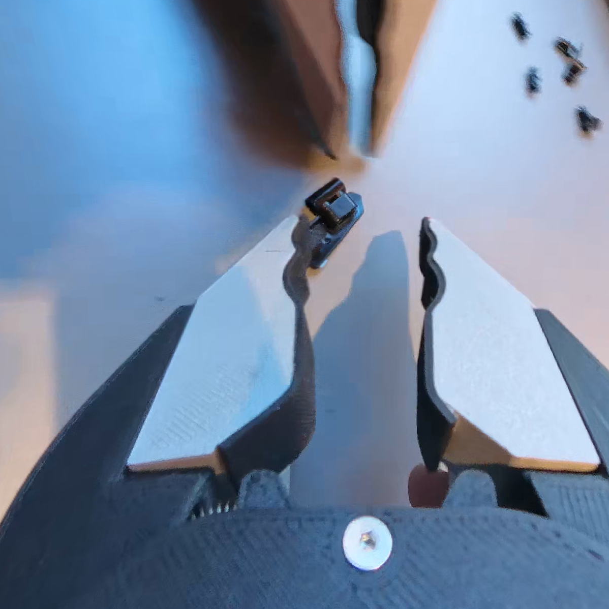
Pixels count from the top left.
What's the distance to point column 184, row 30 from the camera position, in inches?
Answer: 6.5 in
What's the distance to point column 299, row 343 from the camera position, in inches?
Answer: 3.4 in
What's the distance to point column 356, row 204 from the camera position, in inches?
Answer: 6.0 in
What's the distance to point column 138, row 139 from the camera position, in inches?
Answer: 6.0 in
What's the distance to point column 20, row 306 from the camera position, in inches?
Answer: 5.3 in
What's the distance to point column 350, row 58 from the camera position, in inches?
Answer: 7.2 in
